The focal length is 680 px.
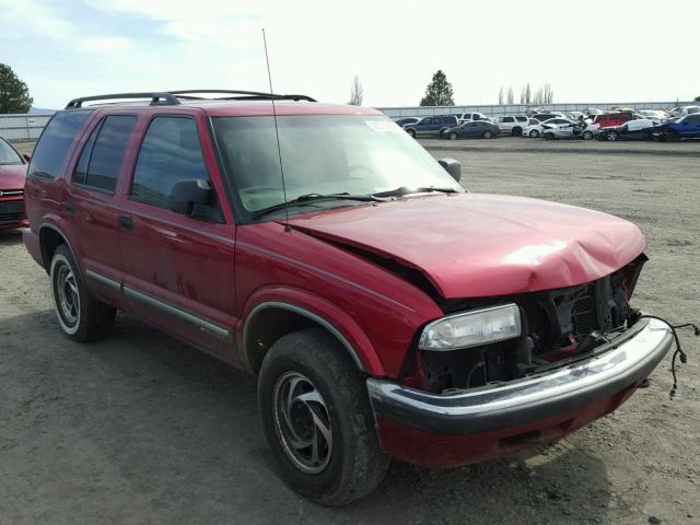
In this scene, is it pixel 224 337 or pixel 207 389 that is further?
pixel 207 389

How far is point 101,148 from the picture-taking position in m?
5.07

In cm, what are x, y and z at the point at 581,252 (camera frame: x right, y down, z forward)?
(107, -5, 315)

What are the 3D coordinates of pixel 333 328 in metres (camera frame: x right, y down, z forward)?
(-0.07, 0.29, 2.99)

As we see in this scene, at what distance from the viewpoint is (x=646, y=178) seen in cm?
1784

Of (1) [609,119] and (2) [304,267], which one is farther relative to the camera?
(1) [609,119]

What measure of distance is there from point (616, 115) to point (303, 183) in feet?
136

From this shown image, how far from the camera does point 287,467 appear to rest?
339 centimetres

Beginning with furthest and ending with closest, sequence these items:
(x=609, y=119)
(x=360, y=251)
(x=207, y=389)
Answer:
(x=609, y=119) → (x=207, y=389) → (x=360, y=251)

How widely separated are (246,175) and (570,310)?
1.87 meters

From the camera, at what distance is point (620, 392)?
10.1 feet

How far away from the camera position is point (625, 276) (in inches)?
151

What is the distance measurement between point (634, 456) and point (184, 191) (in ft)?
9.19

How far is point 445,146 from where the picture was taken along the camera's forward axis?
38.8 m

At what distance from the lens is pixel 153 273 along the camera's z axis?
4.33 m

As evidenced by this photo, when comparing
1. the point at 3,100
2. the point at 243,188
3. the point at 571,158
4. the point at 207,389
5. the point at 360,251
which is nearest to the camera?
the point at 360,251

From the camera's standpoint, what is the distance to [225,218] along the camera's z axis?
12.1 feet

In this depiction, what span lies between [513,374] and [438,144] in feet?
125

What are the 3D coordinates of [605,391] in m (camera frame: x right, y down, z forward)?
(1.11, 0.56, 2.96)

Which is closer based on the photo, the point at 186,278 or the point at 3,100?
the point at 186,278

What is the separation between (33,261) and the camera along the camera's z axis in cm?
868

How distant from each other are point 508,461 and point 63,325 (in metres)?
3.93

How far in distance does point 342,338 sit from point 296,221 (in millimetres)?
831
